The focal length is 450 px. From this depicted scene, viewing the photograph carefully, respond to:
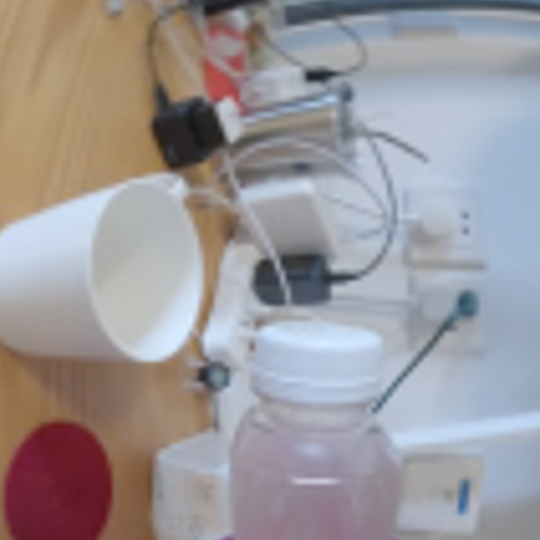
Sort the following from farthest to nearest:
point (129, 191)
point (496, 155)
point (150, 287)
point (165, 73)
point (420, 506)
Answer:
1. point (496, 155)
2. point (420, 506)
3. point (165, 73)
4. point (150, 287)
5. point (129, 191)

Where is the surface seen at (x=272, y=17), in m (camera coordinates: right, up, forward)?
(-0.002, 0.323, 0.497)

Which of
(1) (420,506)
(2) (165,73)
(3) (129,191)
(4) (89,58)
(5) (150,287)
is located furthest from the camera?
(1) (420,506)

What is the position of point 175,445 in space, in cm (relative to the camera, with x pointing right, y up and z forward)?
(-7.2, -12.7, 30.8)

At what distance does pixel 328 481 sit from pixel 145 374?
0.752 ft

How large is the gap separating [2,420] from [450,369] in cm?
40.1

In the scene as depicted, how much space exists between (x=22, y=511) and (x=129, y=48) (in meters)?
0.309

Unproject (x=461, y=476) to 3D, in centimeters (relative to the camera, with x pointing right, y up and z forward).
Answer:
(18.4, -19.2, 36.6)

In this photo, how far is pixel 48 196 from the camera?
227mm

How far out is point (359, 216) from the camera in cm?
46.6

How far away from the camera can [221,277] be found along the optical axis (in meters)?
0.397

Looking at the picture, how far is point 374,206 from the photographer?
1.515 feet

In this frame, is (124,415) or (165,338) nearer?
(165,338)

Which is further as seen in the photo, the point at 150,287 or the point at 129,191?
the point at 150,287

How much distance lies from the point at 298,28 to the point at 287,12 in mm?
31

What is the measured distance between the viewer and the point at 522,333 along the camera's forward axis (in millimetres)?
400

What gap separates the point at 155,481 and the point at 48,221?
201 millimetres

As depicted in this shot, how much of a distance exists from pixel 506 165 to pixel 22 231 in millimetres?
442

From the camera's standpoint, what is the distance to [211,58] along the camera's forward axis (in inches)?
15.39

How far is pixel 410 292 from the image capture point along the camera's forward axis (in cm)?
44.2

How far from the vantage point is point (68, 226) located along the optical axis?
6.15 inches

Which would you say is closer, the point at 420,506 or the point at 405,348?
the point at 420,506

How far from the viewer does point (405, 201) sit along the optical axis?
1.487 feet
